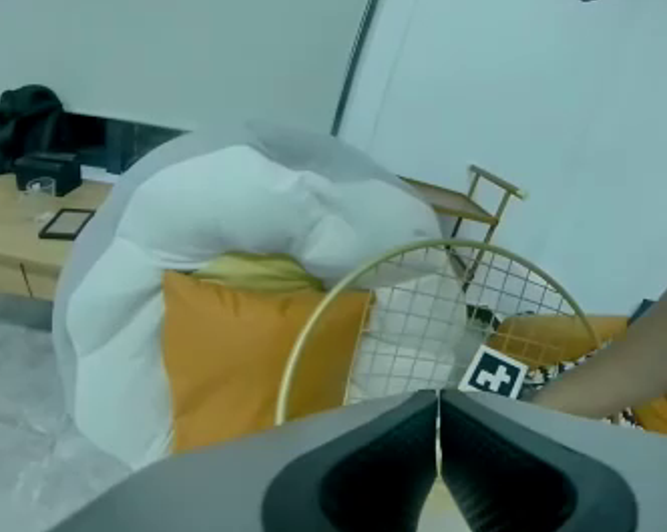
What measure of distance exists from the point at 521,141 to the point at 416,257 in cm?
94.2

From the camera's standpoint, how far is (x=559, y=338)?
651 mm

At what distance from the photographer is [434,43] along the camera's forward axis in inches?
34.51

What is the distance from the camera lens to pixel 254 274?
0.588 metres

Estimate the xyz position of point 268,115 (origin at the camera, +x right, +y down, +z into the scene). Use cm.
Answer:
(-28.6, -59.0, 117.1)

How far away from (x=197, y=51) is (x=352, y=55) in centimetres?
59.7

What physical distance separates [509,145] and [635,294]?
0.842m

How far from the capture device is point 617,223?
0.891 m

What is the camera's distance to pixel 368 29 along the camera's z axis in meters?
0.939

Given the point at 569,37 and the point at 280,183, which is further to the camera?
the point at 569,37

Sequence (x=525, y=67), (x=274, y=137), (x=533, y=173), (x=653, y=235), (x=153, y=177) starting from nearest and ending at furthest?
(x=153, y=177) < (x=274, y=137) < (x=653, y=235) < (x=525, y=67) < (x=533, y=173)

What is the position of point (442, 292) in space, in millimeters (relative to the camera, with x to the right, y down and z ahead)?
(242, 63, 653)

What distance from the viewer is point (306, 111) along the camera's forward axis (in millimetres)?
1166

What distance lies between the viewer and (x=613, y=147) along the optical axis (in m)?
0.884

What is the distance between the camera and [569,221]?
1145 mm

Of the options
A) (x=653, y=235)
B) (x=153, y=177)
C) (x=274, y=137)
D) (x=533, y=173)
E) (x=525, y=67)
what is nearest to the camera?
(x=153, y=177)

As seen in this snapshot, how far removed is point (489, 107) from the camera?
3.263ft

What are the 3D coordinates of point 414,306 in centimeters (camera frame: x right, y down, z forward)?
(18.0, 9.4, 67.2)

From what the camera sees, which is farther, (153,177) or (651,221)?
(651,221)

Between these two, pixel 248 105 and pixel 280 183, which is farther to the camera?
pixel 248 105

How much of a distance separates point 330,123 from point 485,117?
2.101 ft

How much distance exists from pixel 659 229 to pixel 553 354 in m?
0.728

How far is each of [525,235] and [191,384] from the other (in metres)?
1.488
